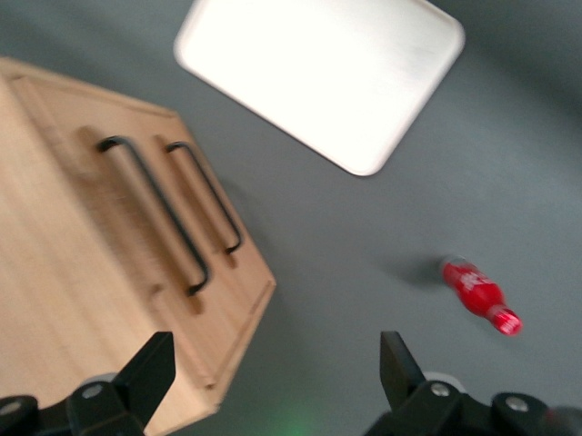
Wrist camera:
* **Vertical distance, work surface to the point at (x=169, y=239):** 27.1 cm.
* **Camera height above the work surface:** 59.3 cm.
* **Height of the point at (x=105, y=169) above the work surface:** 29.0 cm.
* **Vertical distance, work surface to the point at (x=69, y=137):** 31.2 cm.
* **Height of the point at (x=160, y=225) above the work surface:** 27.2 cm.
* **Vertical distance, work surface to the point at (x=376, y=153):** 0.0 cm.
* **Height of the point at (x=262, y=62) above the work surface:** 0.0 cm.
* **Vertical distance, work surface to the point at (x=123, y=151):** 27.6 cm.
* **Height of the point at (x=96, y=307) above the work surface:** 34.4 cm.
